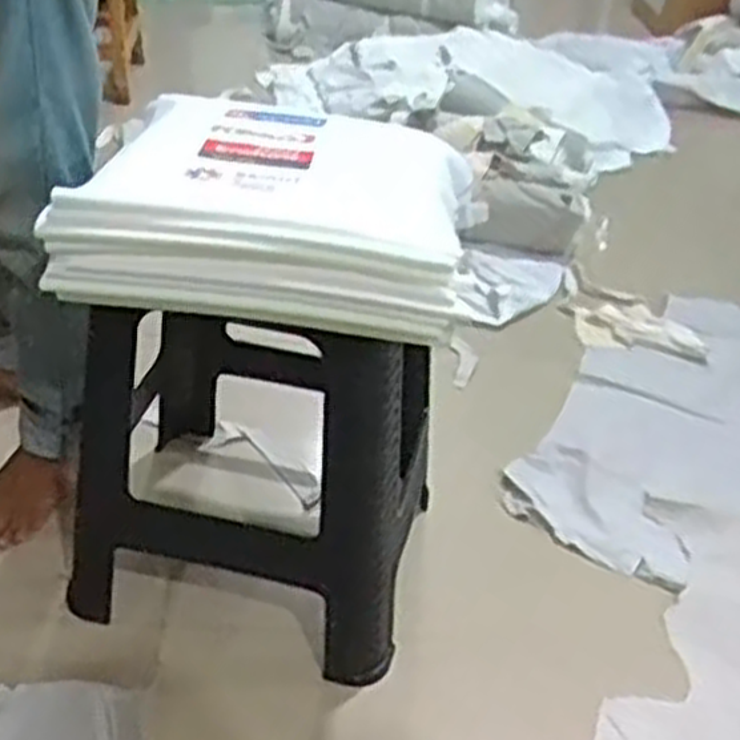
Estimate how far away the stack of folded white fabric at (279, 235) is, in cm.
99.1
